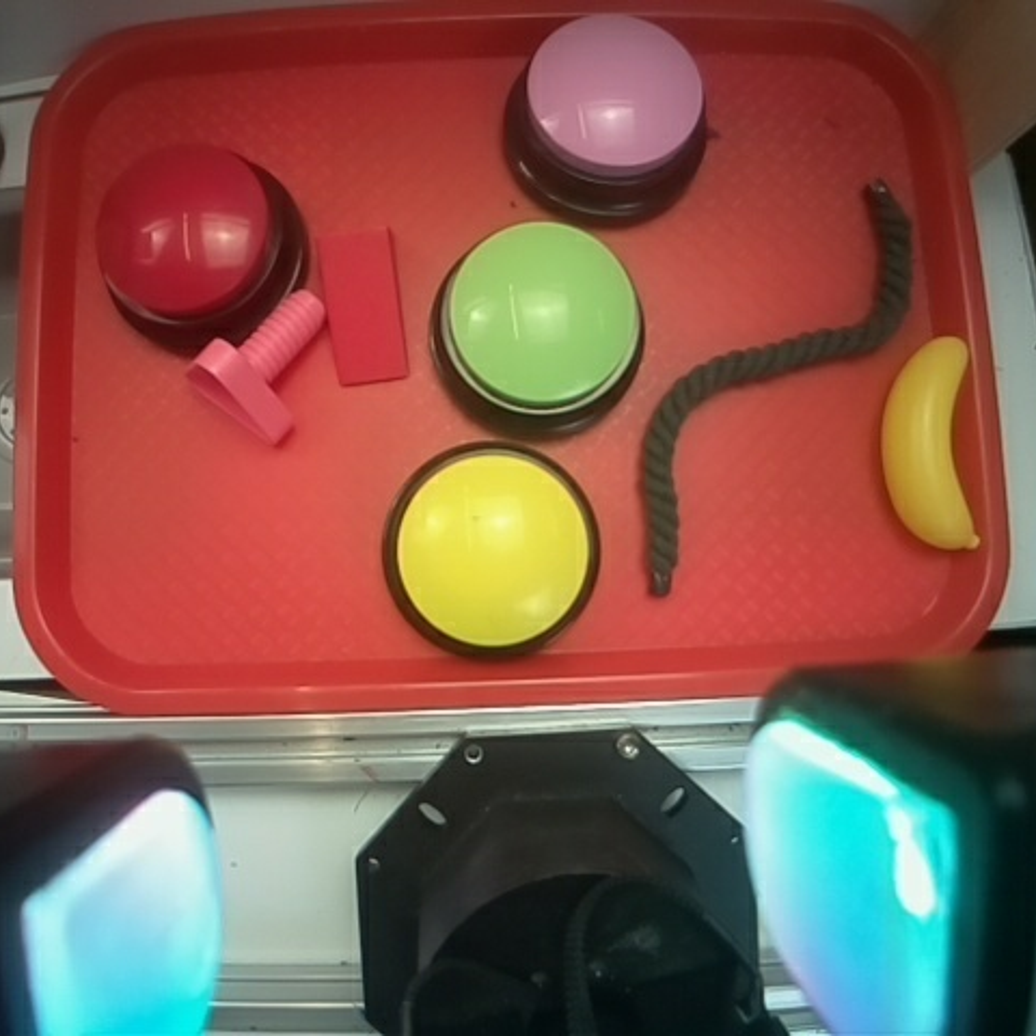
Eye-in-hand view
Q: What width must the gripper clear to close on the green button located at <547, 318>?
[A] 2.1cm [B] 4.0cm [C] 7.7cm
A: C
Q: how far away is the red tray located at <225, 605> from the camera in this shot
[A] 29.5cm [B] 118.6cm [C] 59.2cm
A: A
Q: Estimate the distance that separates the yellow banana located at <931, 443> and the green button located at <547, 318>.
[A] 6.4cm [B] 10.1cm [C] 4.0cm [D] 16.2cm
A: D
